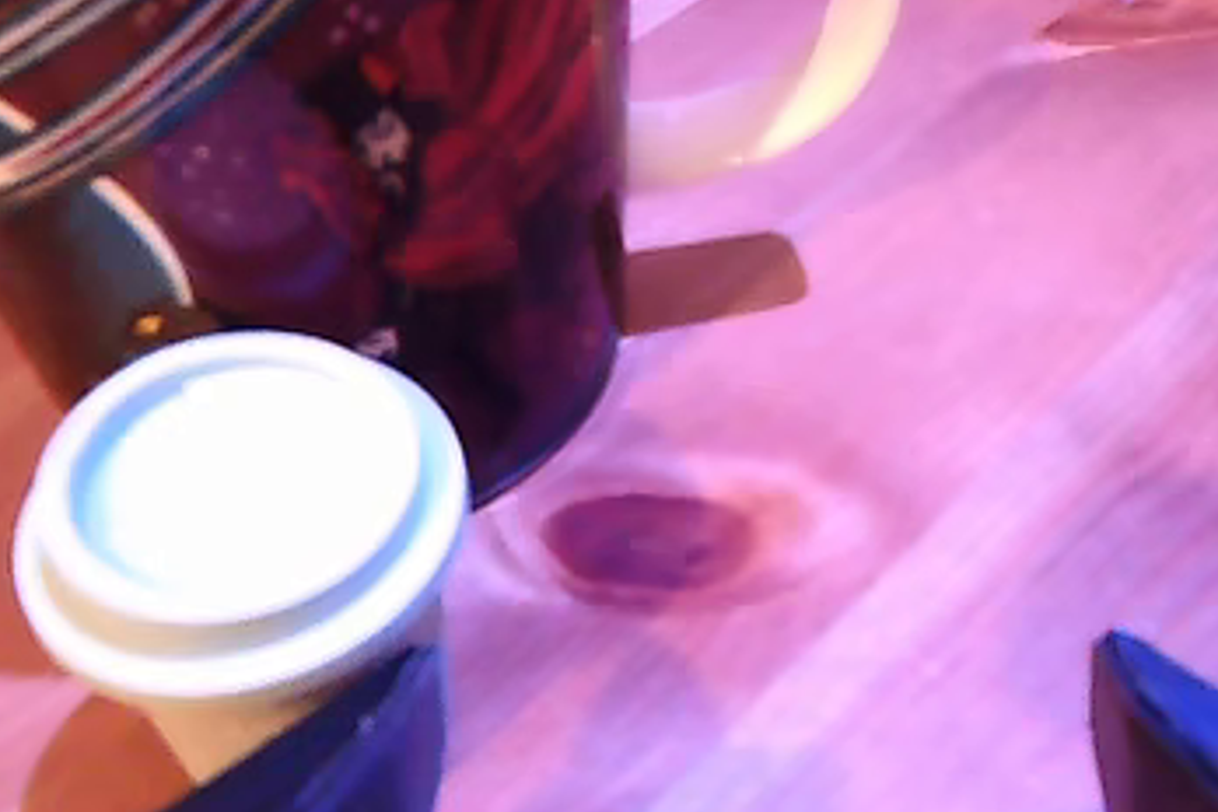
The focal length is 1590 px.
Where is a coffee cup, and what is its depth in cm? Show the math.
Location: (239, 526)
Opposite edges: (43, 647), (437, 411)
Span in pixels = sqrt((437 - 43)^2 + (647 - 411)^2) = 459 px
True span ≈ 3.5 cm
Distance = focal length * true span / span in pixels = 1590 * 3.5 / 459 = 12.1 cm
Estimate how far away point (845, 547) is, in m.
0.176
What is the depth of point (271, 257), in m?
0.142
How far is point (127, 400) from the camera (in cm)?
13.2
